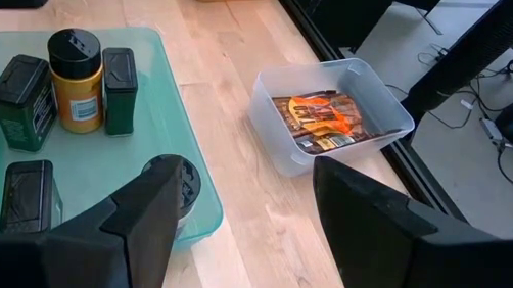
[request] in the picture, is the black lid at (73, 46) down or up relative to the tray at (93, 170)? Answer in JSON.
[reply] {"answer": "up"}
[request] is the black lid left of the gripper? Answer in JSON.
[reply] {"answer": true}
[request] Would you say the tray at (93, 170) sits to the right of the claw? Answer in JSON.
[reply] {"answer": false}
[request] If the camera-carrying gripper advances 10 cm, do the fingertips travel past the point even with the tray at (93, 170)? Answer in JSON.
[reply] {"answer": false}
